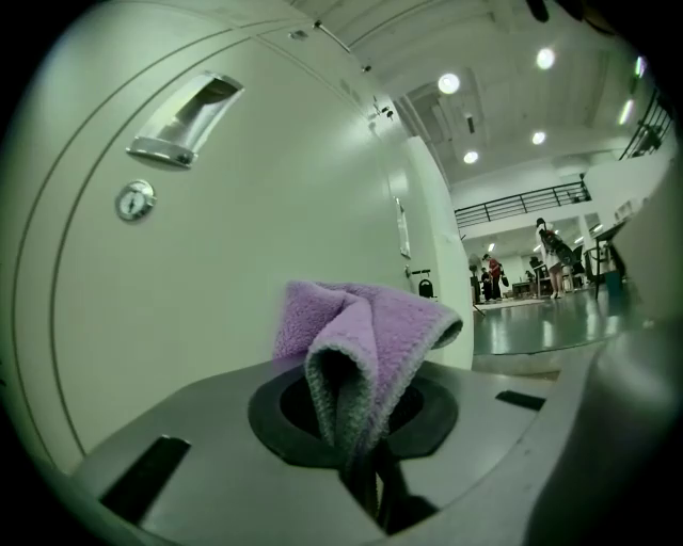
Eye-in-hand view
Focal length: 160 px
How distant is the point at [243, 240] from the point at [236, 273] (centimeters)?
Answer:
1.9 cm.
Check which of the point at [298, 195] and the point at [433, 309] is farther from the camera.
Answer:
The point at [298, 195].
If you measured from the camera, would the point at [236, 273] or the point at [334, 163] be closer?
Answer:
The point at [236, 273].
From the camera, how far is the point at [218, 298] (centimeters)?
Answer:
6.6 cm.
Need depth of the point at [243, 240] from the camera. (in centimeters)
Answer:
7.9 cm.
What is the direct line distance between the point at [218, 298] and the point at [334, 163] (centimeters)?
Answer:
15.6 cm.
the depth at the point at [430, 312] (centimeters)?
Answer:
6.4 cm.
